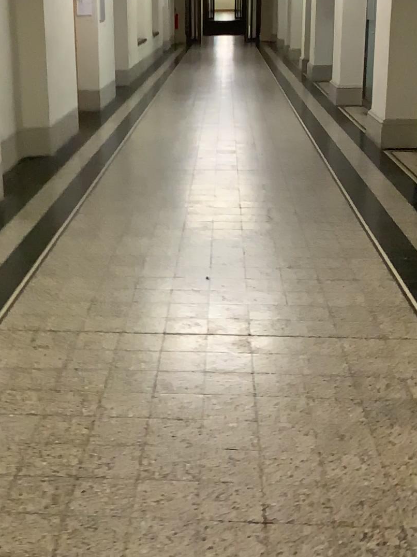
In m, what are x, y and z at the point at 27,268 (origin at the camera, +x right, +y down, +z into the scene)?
(-1.03, -0.05, 4.67)

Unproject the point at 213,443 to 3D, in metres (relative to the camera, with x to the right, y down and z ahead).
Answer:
(0.02, 0.57, 2.96)

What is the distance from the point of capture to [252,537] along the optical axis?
248 centimetres

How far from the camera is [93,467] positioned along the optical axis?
2.80 m

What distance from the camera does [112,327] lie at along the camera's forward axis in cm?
393

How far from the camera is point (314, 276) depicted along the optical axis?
15.2ft

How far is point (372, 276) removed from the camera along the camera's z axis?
15.2ft

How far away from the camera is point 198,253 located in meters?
4.97

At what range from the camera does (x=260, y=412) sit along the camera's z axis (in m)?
3.18

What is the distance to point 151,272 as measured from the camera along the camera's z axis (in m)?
4.65

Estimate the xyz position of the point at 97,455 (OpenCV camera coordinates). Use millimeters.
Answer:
(-381, 599, 2865)

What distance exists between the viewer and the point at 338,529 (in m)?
2.53
